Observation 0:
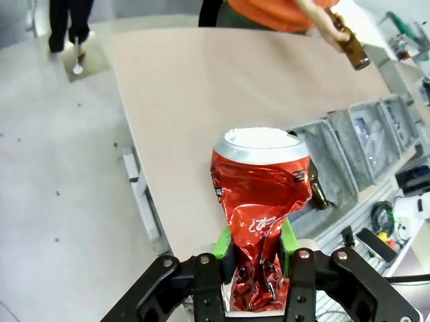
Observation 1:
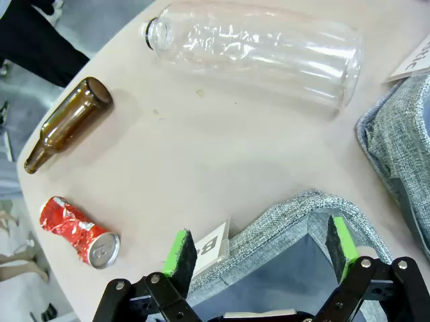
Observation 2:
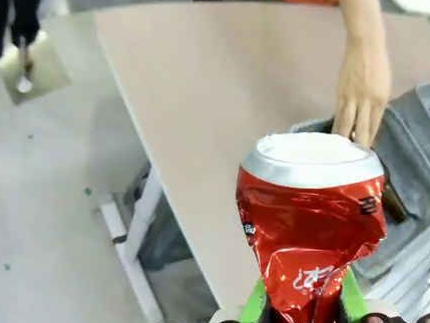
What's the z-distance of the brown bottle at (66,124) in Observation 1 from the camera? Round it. About 28 centimetres.
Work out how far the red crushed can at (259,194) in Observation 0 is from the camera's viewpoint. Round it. About 12 centimetres.
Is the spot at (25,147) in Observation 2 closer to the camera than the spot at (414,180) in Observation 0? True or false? True.
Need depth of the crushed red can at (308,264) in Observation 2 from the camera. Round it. About 12 centimetres.
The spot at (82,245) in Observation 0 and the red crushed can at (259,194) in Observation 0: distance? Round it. About 123 centimetres.
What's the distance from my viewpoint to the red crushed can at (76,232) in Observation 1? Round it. About 26 centimetres.
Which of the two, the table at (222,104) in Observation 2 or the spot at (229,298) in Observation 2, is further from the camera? The table at (222,104) in Observation 2.
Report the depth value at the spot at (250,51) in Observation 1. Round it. About 22 centimetres.
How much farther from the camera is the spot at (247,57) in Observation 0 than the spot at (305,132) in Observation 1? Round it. 37 centimetres.
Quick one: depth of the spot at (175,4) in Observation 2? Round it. About 65 centimetres.
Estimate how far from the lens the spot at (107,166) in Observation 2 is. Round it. About 141 centimetres.
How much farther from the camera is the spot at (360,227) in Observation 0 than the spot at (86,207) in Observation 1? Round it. 48 centimetres.
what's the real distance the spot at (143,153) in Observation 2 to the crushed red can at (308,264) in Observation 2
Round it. About 142 centimetres.
